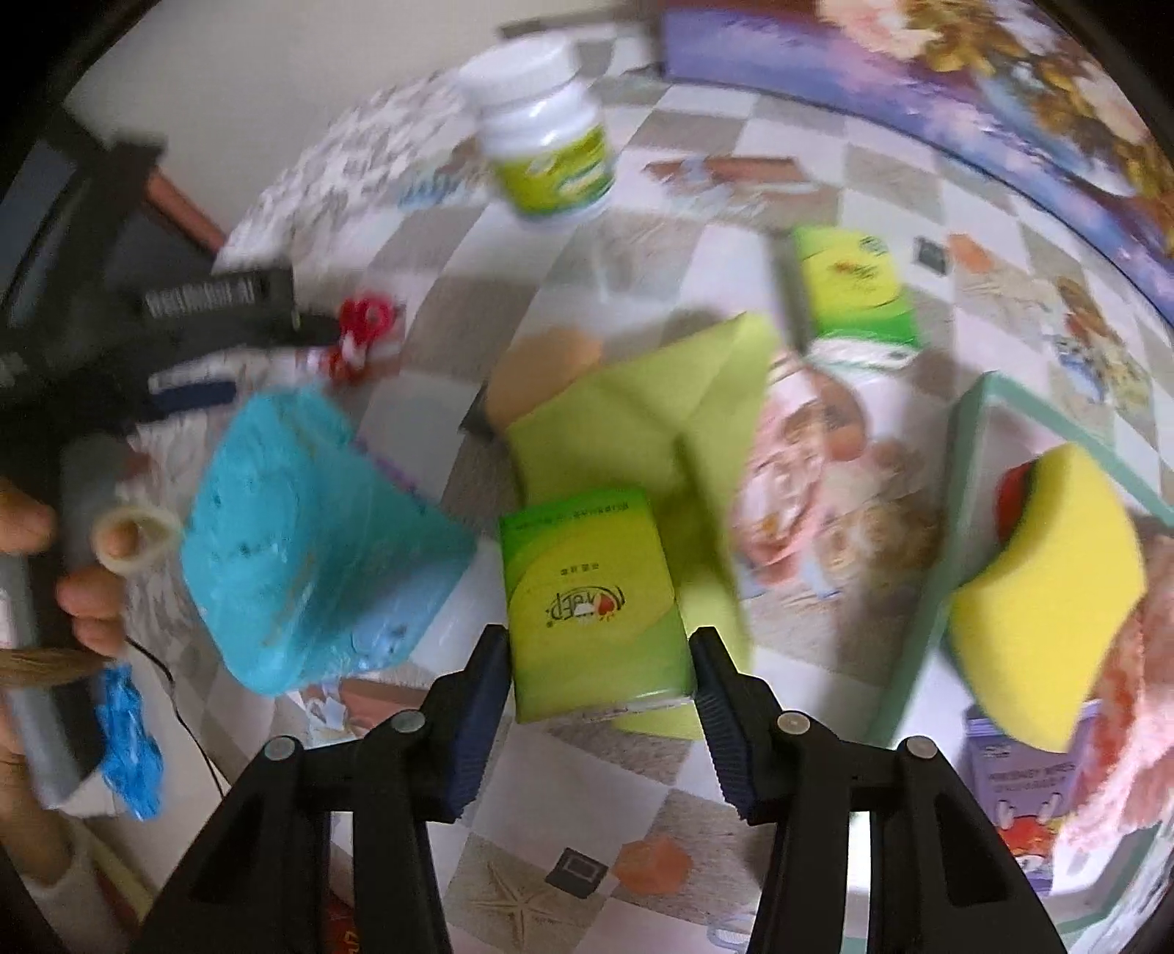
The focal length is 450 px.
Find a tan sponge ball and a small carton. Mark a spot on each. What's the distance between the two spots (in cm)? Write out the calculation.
Tan sponge ball: pixel (544, 364), depth ≈ 16.3 cm
Small carton: pixel (860, 300), depth ≈ 14.1 cm
Difference across the image ≈ 12.7 cm
Depth difference = 16.3 - 14.1 = 2.2 cm
Distance = sqrt(difference across the image^2 + depth difference^2) = sqrt(12.7^2 + 2.2^2) = 12.9 cm
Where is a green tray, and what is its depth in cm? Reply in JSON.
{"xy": [953, 514], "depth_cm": 12.3}
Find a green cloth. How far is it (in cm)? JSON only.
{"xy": [661, 412], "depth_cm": 13.9}
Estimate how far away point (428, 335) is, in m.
0.21
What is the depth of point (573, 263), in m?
0.20
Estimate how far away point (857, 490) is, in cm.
15.3
